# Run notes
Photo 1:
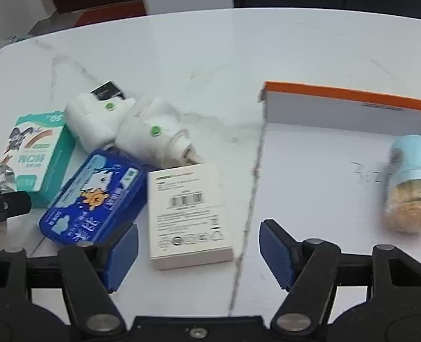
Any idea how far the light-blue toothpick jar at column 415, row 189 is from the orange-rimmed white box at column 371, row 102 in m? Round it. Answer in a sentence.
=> The distance from the light-blue toothpick jar at column 415, row 189 to the orange-rimmed white box at column 371, row 102 is 0.09 meters.
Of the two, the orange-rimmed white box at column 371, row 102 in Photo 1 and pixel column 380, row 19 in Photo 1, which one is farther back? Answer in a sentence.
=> From the camera's viewpoint, the farther of the orange-rimmed white box at column 371, row 102 in Photo 1 and pixel column 380, row 19 in Photo 1 is pixel column 380, row 19 in Photo 1.
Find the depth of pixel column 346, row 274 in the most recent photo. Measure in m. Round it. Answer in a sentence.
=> The distance between the lens and pixel column 346, row 274 in the most recent photo is 0.09 meters.
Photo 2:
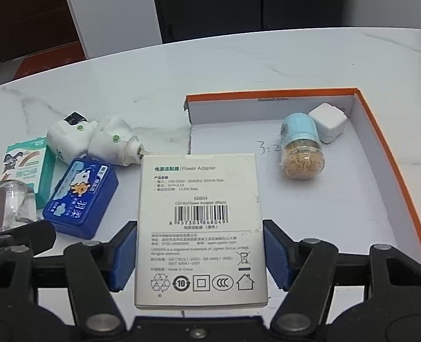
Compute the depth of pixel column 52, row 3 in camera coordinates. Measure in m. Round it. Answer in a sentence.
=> The distance from the camera to pixel column 52, row 3 is 1.84 meters.
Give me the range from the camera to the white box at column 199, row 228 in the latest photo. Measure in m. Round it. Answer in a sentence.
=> The white box at column 199, row 228 in the latest photo appears at a camera distance of 0.13 meters.
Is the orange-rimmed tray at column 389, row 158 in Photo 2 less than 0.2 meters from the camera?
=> no
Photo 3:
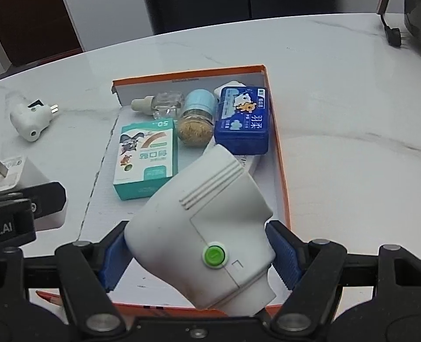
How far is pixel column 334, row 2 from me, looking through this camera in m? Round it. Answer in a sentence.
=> The distance between the camera and pixel column 334, row 2 comes out to 1.33 meters.
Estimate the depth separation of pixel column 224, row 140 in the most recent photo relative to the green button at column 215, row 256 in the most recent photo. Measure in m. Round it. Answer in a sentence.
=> The depth of pixel column 224, row 140 in the most recent photo exceeds that of the green button at column 215, row 256 in the most recent photo by 0.25 meters.
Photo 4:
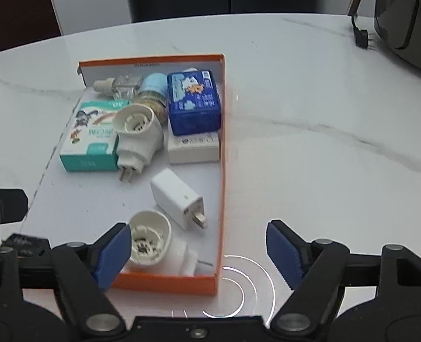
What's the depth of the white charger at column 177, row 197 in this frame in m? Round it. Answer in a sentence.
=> The distance between the camera and the white charger at column 177, row 197 comes out to 0.30 meters.
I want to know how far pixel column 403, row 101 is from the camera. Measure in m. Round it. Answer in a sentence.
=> The distance between the camera and pixel column 403, row 101 comes out to 0.45 meters.
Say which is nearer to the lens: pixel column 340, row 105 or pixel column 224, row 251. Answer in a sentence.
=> Comparing pixel column 340, row 105 with pixel column 224, row 251, the nearer to the camera is pixel column 224, row 251.
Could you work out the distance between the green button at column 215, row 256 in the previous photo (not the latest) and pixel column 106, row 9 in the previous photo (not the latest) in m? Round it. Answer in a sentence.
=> The real-world distance between the green button at column 215, row 256 in the previous photo (not the latest) and pixel column 106, row 9 in the previous photo (not the latest) is approximately 1.45 meters.
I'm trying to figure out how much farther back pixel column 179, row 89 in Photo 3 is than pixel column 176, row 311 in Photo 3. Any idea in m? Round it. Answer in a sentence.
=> Behind pixel column 176, row 311 in Photo 3, at a greater camera distance, sits pixel column 179, row 89 in Photo 3, by 0.22 meters.
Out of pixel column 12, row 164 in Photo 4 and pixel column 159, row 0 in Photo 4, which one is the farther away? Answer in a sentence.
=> Between pixel column 159, row 0 in Photo 4 and pixel column 12, row 164 in Photo 4, the one that lies farther from the camera is pixel column 159, row 0 in Photo 4.
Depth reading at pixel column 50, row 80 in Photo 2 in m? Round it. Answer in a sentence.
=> The camera sees pixel column 50, row 80 in Photo 2 at a depth of 0.56 meters.
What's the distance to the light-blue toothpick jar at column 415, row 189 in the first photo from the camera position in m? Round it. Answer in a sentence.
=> The light-blue toothpick jar at column 415, row 189 in the first photo has a depth from the camera of 0.20 meters.
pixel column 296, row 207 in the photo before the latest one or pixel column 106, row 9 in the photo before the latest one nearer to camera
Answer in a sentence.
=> Comparing how far pixel column 296, row 207 in the photo before the latest one and pixel column 106, row 9 in the photo before the latest one are from the camera, the nearer is pixel column 296, row 207 in the photo before the latest one.
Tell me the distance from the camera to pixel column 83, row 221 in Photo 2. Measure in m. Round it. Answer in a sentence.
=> Along the camera's viewing axis, pixel column 83, row 221 in Photo 2 is 0.32 meters out.
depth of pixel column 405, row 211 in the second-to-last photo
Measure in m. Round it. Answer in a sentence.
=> Pixel column 405, row 211 in the second-to-last photo is at a depth of 0.31 meters.
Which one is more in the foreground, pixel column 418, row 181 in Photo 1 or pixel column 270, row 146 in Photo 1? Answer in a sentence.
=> Looking at pixel column 418, row 181 in Photo 1 and pixel column 270, row 146 in Photo 1, what sits nearer the lens is pixel column 418, row 181 in Photo 1.
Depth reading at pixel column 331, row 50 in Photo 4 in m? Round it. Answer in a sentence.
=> The depth of pixel column 331, row 50 in Photo 4 is 0.55 meters.
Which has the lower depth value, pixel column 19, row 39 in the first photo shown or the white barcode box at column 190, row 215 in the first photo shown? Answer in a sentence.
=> From the camera's viewpoint, the closer of pixel column 19, row 39 in the first photo shown and the white barcode box at column 190, row 215 in the first photo shown is the white barcode box at column 190, row 215 in the first photo shown.
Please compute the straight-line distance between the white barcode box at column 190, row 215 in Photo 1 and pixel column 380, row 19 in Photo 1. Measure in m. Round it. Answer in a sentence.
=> The distance from the white barcode box at column 190, row 215 in Photo 1 to pixel column 380, row 19 in Photo 1 is 0.43 meters.
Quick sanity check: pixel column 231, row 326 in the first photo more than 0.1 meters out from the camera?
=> no
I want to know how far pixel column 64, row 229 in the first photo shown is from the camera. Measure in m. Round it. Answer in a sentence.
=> The depth of pixel column 64, row 229 in the first photo shown is 0.23 meters.
